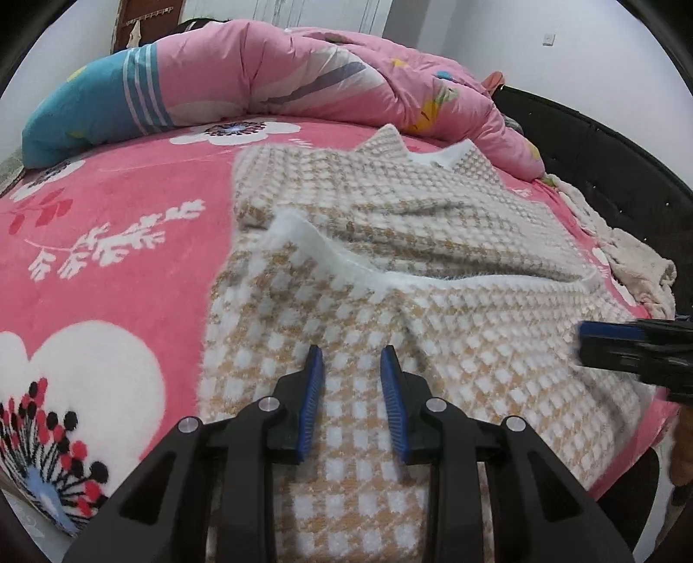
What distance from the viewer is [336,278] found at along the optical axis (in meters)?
0.13

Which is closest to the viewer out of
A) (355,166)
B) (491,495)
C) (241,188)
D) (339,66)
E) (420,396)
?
(491,495)

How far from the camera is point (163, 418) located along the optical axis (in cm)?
8.2

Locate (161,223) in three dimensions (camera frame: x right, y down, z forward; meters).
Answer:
(-0.142, -0.053, 0.165)

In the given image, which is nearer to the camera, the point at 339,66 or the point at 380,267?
the point at 380,267

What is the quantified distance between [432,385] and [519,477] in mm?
67

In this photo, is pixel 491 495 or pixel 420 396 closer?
pixel 491 495

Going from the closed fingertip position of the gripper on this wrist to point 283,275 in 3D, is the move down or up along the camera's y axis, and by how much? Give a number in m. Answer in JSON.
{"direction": "up", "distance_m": 0.042}

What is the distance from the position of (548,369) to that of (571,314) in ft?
0.27

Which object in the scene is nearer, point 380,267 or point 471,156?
point 380,267

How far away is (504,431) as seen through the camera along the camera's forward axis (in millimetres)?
62

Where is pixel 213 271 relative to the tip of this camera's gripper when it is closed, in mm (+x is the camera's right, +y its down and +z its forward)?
(-79, -48, 14)

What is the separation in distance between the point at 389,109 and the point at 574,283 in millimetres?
551

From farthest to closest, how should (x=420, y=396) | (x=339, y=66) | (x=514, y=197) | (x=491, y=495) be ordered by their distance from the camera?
(x=339, y=66) → (x=514, y=197) → (x=420, y=396) → (x=491, y=495)

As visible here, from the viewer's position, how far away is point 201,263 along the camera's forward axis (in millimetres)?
147

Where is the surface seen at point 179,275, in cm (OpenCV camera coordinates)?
(-9.9, -1.0, 13.6)

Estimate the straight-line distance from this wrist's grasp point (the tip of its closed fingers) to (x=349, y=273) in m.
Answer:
0.04

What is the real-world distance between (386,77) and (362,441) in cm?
70.1

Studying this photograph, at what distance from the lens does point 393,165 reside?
0.24m

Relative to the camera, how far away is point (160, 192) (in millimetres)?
195

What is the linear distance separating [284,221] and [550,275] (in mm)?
219

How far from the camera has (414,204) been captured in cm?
18.8

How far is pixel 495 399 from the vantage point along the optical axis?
109mm

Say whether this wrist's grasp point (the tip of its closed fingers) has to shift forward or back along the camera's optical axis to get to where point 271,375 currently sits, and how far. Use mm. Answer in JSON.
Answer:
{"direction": "back", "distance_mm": 31}

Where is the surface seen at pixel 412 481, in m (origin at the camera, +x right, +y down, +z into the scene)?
(0.025, 0.071, 0.080)

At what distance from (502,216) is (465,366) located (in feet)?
0.51

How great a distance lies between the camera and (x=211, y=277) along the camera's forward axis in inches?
5.55
